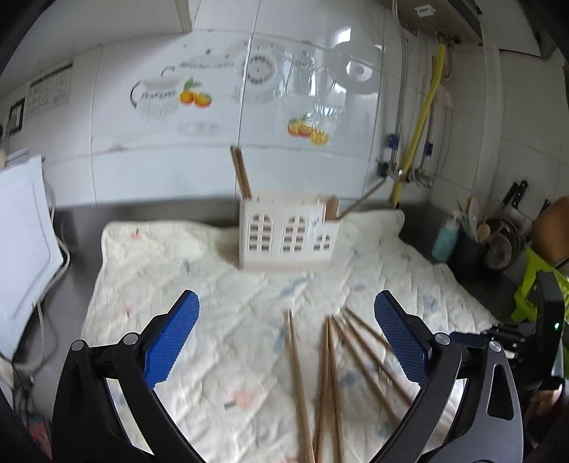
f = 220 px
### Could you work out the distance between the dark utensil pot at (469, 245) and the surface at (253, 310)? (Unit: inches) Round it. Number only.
23

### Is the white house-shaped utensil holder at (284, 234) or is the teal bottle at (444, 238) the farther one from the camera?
teal bottle

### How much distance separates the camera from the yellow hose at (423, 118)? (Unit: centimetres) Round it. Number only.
44

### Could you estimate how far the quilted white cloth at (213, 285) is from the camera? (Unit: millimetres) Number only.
360

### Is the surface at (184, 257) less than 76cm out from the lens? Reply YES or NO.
YES

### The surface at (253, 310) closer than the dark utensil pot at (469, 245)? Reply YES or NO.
YES

